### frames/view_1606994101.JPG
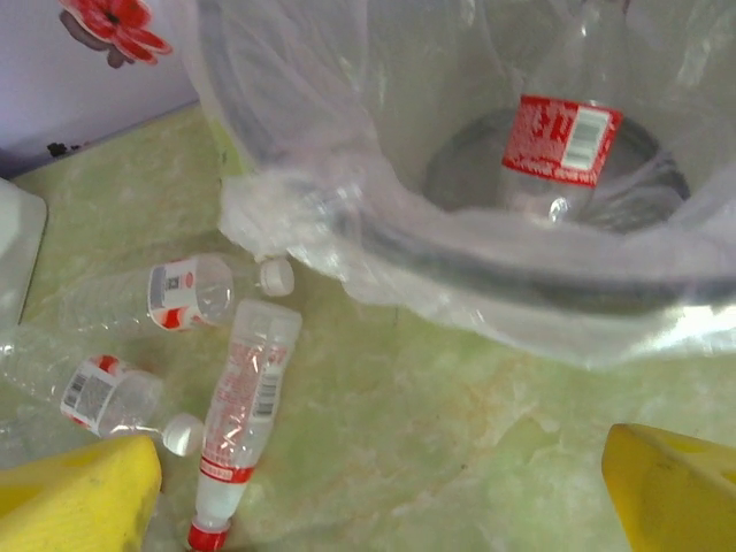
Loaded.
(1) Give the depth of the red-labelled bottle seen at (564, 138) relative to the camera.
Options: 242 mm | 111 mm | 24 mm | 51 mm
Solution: 242 mm
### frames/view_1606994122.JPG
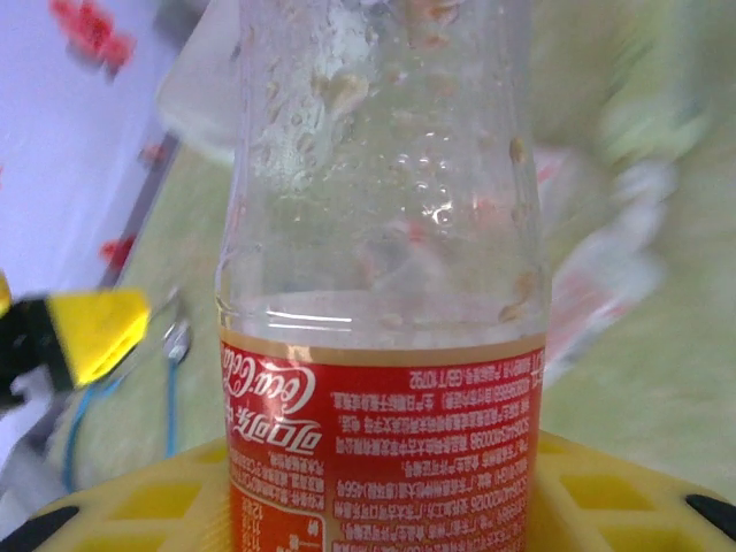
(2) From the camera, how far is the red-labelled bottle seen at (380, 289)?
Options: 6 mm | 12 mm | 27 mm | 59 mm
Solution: 59 mm
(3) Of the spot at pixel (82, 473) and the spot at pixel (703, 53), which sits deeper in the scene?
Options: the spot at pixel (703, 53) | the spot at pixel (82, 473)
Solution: the spot at pixel (82, 473)
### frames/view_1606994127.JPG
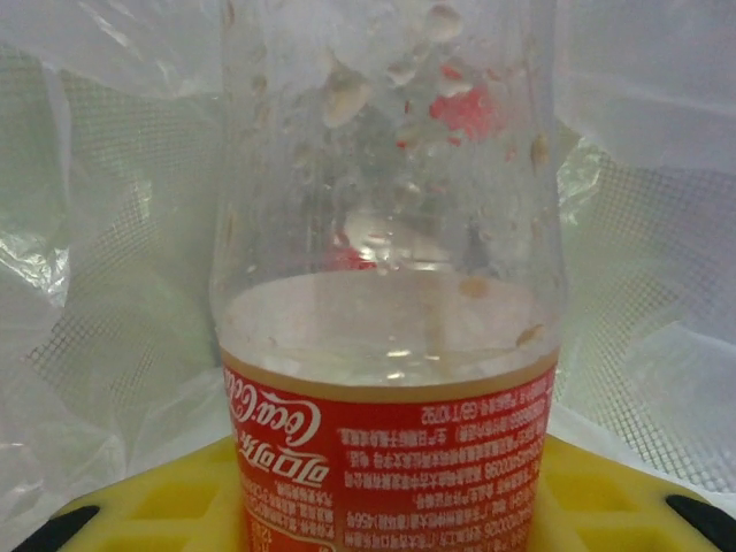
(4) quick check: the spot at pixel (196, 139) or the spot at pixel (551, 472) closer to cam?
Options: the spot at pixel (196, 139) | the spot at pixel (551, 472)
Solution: the spot at pixel (551, 472)
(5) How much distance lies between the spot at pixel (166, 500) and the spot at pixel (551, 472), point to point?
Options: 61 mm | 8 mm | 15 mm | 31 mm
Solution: 61 mm
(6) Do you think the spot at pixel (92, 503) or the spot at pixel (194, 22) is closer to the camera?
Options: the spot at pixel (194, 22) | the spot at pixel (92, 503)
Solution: the spot at pixel (92, 503)
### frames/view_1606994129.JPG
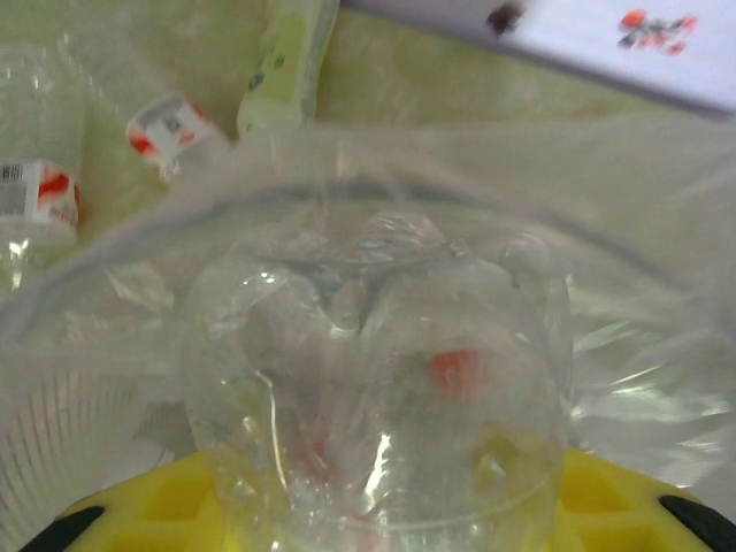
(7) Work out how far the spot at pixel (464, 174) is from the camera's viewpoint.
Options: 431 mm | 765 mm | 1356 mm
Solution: 431 mm
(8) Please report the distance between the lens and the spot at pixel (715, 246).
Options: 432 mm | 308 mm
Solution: 432 mm
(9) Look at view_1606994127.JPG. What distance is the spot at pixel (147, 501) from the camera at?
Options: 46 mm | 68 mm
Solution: 68 mm
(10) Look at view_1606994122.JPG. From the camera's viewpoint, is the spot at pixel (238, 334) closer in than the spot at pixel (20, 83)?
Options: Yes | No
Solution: Yes
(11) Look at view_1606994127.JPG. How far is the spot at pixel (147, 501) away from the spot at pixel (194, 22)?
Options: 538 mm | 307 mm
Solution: 307 mm
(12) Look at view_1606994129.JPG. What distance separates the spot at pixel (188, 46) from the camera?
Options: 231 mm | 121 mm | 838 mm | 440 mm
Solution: 440 mm
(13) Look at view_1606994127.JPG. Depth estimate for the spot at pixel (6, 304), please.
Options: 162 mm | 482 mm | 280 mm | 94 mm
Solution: 280 mm
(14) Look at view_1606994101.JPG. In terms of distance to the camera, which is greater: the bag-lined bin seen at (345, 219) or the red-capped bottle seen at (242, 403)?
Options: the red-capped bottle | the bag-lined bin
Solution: the red-capped bottle
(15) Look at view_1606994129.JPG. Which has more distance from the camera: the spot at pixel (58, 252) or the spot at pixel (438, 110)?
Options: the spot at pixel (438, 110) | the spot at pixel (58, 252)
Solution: the spot at pixel (438, 110)
